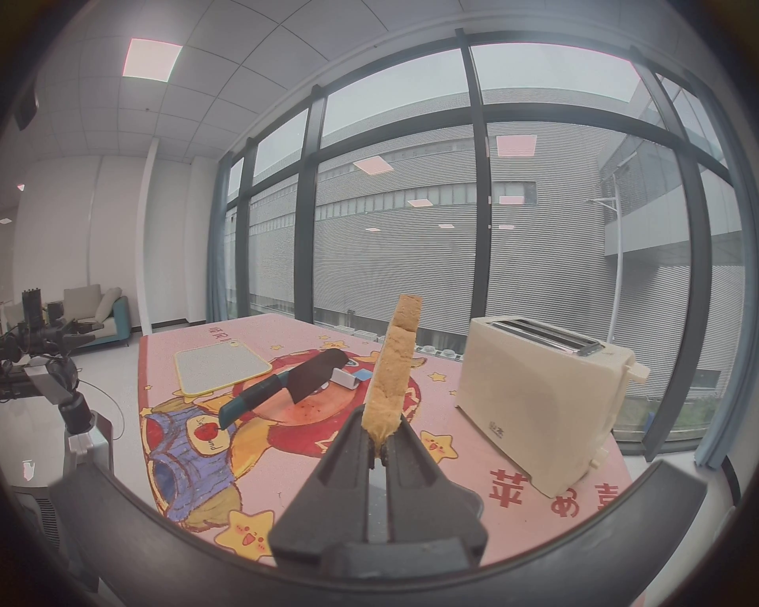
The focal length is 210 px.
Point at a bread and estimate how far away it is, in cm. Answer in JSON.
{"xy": [393, 372], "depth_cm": 8.2}
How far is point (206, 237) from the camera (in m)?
2.690
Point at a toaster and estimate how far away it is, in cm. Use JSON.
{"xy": [542, 395], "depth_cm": 17.2}
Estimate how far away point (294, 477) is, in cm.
17.8
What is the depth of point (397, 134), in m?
1.217
